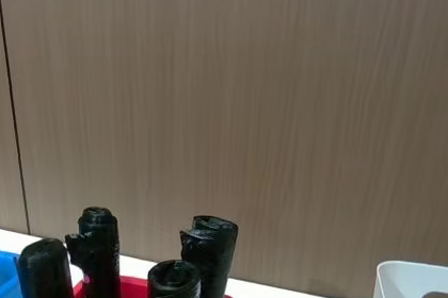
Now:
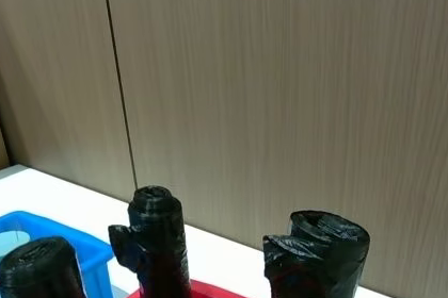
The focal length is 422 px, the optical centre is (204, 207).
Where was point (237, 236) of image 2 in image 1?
[124, 251]
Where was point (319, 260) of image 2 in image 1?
[213, 240]
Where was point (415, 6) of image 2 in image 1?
[245, 95]
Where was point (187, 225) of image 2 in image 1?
hidden
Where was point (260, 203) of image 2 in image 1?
[145, 223]
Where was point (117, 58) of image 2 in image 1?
[14, 107]
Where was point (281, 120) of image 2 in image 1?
[160, 161]
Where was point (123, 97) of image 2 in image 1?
[17, 140]
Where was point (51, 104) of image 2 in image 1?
out of view
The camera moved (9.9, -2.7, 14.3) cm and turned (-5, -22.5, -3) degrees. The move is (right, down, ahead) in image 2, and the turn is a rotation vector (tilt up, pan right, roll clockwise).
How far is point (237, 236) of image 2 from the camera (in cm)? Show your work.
Same point in image 1: (124, 251)
Lens distortion: small
With the camera's turn undone = (124, 251) rotated by (5, 22.5, 3) degrees = (291, 214)
Parallax in x = 291 - 237 = 54 px
Pixels from centre = 291 - 204 = 87 px
Depth = (focal length * move right - pixels from centre * move ahead) / parallax = (422 * 9.9 - 87 * 14.3) / 54 = (4177.8 - 1244.1) / 54 = 2933.7 / 54 = 54.3 cm
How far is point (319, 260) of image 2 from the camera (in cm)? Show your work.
Same point in image 1: (213, 240)
Lens distortion: small
With the camera's turn undone = (213, 240) rotated by (5, 22.5, 3) degrees = (388, 209)
Parallax in x = 388 - 319 = 69 px
Pixels from centre = 388 - 204 = 184 px
Depth = (focal length * move right - pixels from centre * move ahead) / parallax = (422 * 9.9 - 184 * 14.3) / 69 = (4177.8 - 2631.2) / 69 = 1546.6 / 69 = 22.4 cm
